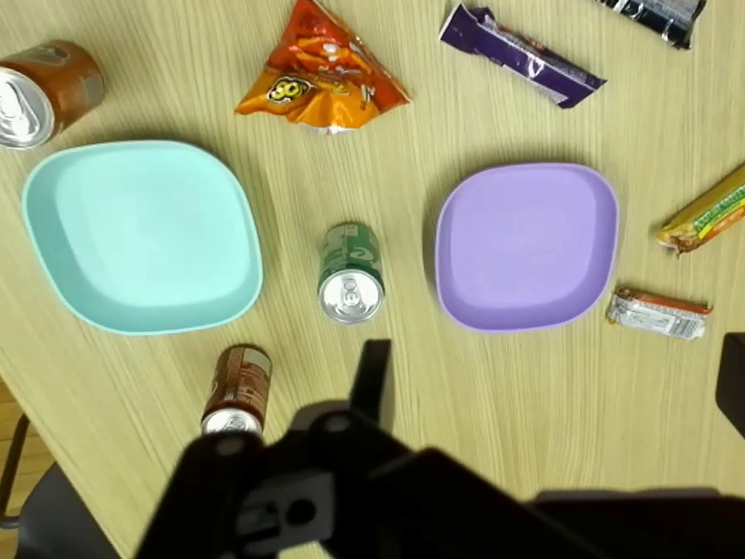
Looking through the back of a transparency of this image, is the red-and-silver bar seen at x=660, y=314 on the right or left of the green can seen at x=350, y=253?
Answer: left
Supposing the image were spun a quarter turn twice, would the purple-wrapped bar seen at x=522, y=55 lie to the right or left of the orange can seen at x=69, y=83?
Answer: left
Turn this picture upside down. Is the yellow-wrapped bar seen at x=718, y=207 then on the right or left of the orange can seen at x=69, y=83?
Answer: left
Panning which way, left or right, would be a mistake if you want the turquoise plate seen at x=144, y=233 centred in the shot?
Answer: right
Would the purple-wrapped bar seen at x=522, y=55 have a bigger row number than the yellow-wrapped bar seen at x=718, y=207 in an image array where row 0 is the top?
Answer: no
Rotate this image 180 degrees: would the yellow-wrapped bar seen at x=718, y=207 then appear higher than the orange can seen at x=69, y=83?
Answer: yes
